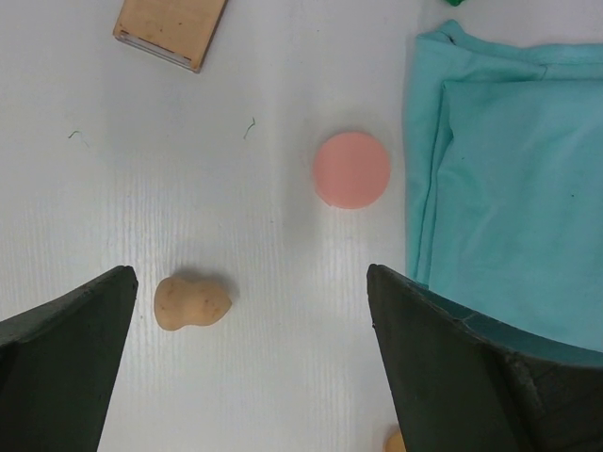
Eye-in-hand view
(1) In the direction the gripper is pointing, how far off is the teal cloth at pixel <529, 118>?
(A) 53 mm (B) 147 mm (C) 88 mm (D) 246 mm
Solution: (B)
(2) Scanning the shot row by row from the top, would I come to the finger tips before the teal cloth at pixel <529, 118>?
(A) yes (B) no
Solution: (B)
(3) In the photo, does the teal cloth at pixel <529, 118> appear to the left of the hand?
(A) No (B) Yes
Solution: (A)
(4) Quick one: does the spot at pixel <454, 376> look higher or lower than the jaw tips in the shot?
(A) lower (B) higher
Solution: (A)
